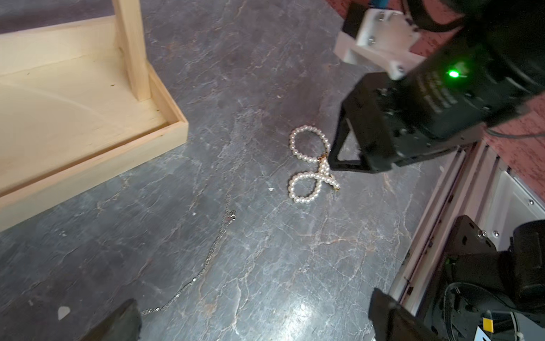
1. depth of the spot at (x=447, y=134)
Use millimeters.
~175 millimeters
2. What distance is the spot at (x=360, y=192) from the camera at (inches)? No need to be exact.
~14 inches
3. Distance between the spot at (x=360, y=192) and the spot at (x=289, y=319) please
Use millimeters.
~188 millimeters
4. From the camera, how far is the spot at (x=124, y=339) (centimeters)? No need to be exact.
~8 centimeters
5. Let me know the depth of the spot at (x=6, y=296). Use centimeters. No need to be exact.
~17 centimeters
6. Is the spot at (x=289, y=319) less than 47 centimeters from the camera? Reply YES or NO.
YES
